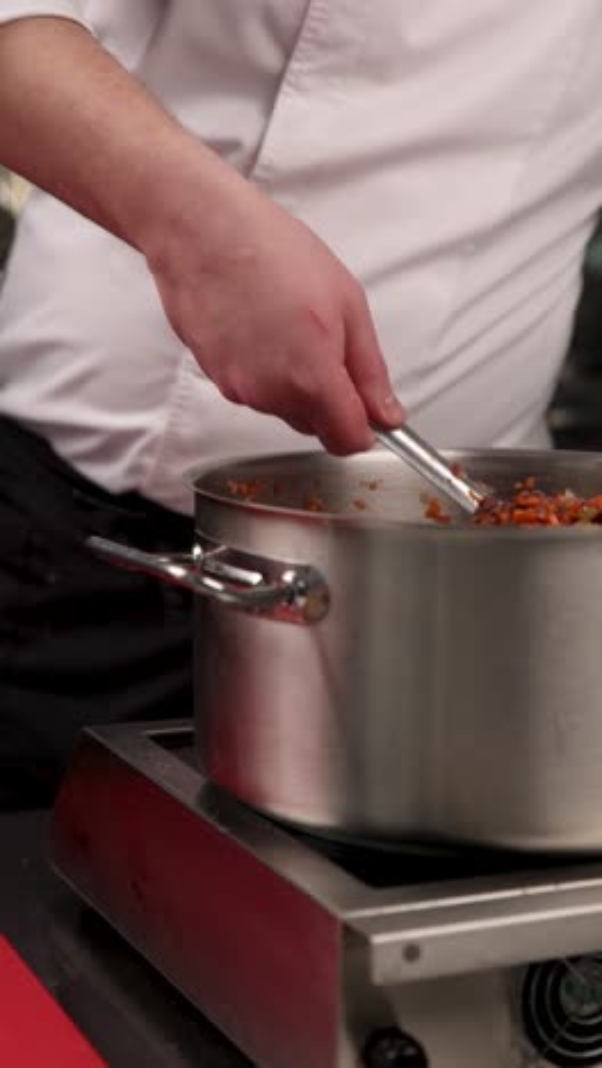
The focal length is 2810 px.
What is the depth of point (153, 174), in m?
1.313
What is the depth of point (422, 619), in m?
1.163
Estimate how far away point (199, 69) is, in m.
1.581
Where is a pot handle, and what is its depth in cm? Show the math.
Location: (231, 578)
Edges: (87, 544), (327, 601)
Size in pixels = √((327 − 87)² + (601 − 544)²) = 247 px
True size ≈ 10.5 cm
Depth = focal length × true size ÷ size in pixels = 2810 × 10.5 ÷ 247 = 119.5 cm
